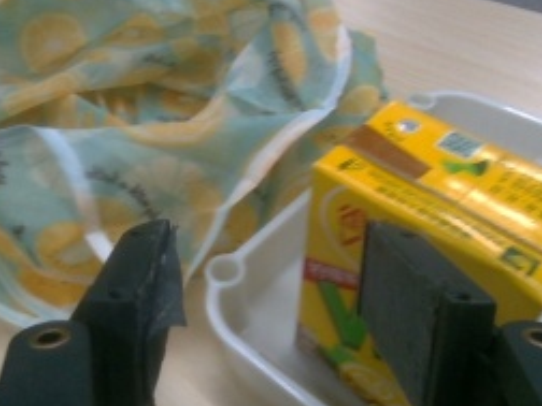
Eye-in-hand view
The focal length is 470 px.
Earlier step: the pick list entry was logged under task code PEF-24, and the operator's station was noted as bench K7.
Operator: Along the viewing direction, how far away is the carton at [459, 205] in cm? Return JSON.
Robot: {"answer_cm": 12.0}
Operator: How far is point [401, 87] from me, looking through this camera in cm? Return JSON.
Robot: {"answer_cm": 36.6}
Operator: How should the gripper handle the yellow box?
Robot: Grip it gently by its sides so that it isn't crushed, and lift it clear of the tray's rim before moving it sideways.
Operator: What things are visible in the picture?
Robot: A yellow box, a white plastic tray, a fruit-patterned fabric bag or cloth, and a black gripper are visible on a light wooden surface.
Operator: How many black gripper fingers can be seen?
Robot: There are two black gripper fingers in view.
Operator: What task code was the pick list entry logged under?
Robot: The pick list entry was logged under task code PEF-24.
